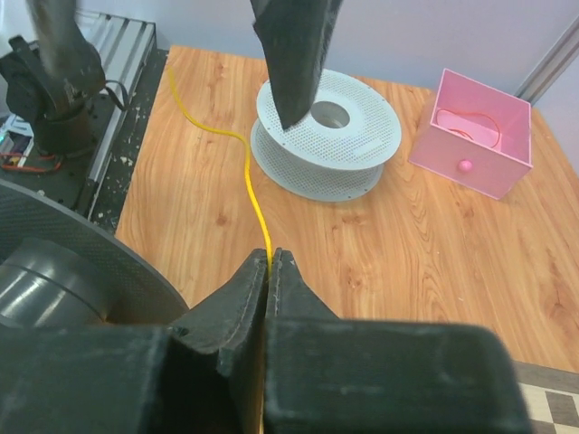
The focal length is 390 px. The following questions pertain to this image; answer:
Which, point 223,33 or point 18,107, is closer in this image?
point 18,107

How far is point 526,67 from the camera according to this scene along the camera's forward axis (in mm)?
739

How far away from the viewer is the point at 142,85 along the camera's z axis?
0.596 m

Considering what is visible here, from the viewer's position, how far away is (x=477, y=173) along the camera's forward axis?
0.567m

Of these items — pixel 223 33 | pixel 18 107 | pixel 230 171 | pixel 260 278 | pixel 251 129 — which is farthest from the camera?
pixel 223 33

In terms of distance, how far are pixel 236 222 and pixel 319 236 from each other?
0.104m

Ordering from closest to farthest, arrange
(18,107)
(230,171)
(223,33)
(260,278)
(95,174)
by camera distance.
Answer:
(260,278) < (18,107) < (95,174) < (230,171) < (223,33)

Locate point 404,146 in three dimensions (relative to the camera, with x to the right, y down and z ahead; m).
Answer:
(0.182, -0.111, 0.615)

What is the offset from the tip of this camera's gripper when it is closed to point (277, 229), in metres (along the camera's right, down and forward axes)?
(-0.006, -0.002, 0.325)

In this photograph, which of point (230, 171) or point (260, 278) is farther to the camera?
point (230, 171)

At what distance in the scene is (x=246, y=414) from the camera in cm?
7.5

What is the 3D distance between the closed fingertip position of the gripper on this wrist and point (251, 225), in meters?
0.323

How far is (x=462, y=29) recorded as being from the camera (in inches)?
26.67

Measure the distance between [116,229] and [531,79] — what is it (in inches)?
31.12

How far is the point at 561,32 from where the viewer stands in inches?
26.91

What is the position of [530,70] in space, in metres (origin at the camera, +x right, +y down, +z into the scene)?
(0.461, -0.279, 0.744)

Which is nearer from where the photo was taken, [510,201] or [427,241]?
[427,241]

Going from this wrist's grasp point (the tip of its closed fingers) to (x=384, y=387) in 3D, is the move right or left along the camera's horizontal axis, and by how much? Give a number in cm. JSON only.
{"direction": "right", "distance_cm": 1.7}

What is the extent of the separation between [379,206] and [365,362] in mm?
512

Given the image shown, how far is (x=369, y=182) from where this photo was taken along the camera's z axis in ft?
1.802

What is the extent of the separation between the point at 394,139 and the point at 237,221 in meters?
0.233

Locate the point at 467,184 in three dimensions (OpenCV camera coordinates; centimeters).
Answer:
(26.8, -4.8, 58.9)

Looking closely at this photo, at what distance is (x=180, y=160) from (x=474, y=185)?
42.9 cm

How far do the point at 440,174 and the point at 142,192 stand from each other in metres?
0.428

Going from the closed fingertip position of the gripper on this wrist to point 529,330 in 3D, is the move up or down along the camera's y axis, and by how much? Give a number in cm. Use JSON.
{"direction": "down", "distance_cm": 11.9}

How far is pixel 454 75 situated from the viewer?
2.069 ft

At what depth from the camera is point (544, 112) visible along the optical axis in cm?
75.3
